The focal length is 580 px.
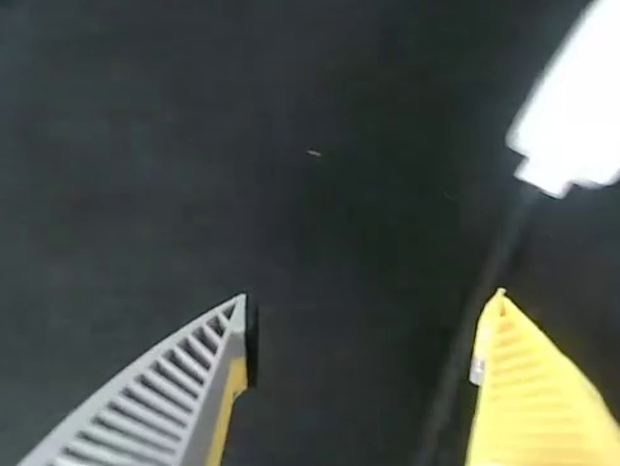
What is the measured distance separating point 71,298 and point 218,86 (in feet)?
0.275

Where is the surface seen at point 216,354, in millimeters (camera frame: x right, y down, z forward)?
(-17, 23, 109)

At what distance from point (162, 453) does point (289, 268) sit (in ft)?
0.338

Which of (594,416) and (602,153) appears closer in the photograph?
(594,416)

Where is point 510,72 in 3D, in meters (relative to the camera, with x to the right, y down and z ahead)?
(0.064, -0.051, 0.190)

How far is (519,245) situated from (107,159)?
5.27 inches

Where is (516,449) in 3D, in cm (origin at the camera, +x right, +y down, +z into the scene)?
(2.9, 3.1, 8.6)

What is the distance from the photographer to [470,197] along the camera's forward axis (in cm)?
18.4

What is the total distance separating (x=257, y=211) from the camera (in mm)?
186

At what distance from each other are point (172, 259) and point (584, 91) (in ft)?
0.450

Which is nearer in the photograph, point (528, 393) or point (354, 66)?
point (528, 393)

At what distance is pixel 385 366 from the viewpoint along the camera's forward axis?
0.584ft

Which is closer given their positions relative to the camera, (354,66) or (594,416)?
(594,416)

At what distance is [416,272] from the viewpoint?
0.182 metres

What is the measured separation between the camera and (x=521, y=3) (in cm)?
19.3

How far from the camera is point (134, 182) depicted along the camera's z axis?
188 mm

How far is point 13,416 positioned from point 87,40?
125 mm

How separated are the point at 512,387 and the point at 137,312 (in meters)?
0.120

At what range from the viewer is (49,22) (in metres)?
0.198

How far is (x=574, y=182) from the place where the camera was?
184 millimetres

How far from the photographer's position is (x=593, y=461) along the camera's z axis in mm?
82
